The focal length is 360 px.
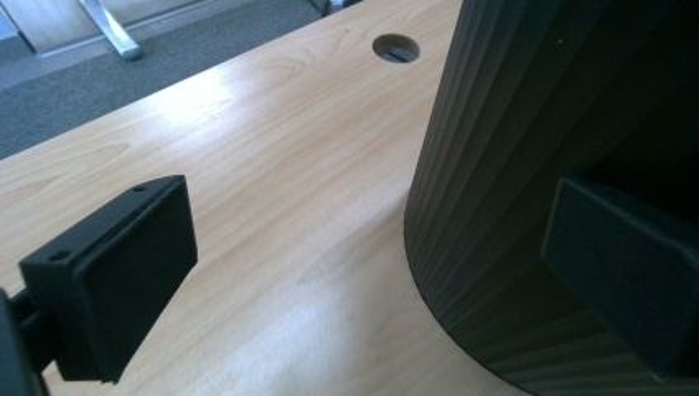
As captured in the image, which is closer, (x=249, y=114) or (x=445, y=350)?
(x=445, y=350)

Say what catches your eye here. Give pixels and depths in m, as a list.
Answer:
- bin wall (528, 149): 0.097 m

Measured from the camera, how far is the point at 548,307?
127 millimetres

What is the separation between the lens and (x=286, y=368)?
7.66 inches

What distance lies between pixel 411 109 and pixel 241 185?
16.0cm

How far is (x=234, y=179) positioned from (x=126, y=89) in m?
1.183

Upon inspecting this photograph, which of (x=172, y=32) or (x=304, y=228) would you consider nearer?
(x=304, y=228)

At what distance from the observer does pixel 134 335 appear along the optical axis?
6.8 cm

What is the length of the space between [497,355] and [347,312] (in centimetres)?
8.4

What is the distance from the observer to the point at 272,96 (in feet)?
1.019

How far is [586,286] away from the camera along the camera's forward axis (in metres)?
0.077

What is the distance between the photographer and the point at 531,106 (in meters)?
0.091

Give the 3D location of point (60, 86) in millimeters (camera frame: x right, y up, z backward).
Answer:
(-950, 366, -1166)

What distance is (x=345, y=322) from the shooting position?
210 mm

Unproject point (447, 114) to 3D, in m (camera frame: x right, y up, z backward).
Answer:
(0.042, 0.035, -0.152)

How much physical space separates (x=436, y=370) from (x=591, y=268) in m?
0.149

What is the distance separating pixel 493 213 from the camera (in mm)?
127

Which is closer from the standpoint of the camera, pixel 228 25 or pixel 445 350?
pixel 445 350
